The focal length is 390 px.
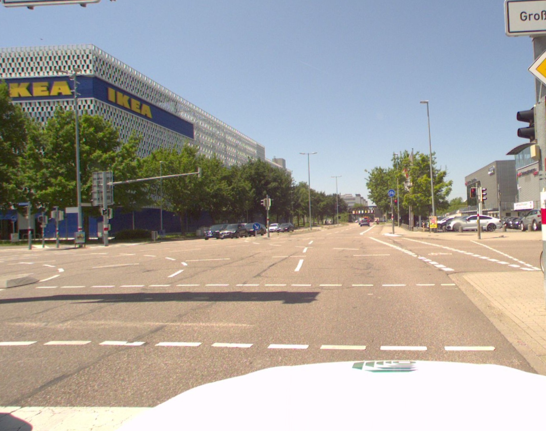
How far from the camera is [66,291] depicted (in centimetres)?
1013

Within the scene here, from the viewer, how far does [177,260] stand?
16.7 meters

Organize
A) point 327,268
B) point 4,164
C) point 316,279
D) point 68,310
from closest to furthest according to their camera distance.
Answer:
point 68,310, point 316,279, point 327,268, point 4,164

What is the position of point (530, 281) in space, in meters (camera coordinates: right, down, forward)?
(5.36, 1.40, 7.14)

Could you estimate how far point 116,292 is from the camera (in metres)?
9.38

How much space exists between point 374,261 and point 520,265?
452cm

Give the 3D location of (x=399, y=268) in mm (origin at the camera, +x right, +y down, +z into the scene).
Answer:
(3495, 1467, 10334)

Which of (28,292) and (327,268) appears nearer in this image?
(28,292)

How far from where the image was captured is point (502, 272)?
28.3ft

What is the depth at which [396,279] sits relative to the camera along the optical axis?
8574 mm

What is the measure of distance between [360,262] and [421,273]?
3.20 meters

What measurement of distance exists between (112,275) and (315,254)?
670 centimetres

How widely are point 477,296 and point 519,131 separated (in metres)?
2.94

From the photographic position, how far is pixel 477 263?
34.1 ft

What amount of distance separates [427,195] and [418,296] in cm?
2747

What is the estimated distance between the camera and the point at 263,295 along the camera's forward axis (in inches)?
312

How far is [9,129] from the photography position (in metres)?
55.7

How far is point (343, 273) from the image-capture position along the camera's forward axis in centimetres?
1023

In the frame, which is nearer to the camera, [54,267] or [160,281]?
[160,281]

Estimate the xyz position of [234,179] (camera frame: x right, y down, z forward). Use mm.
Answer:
(-5861, -6316, 73803)

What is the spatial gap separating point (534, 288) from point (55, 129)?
55.4m

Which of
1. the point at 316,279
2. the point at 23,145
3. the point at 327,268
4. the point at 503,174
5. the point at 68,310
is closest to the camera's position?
the point at 68,310
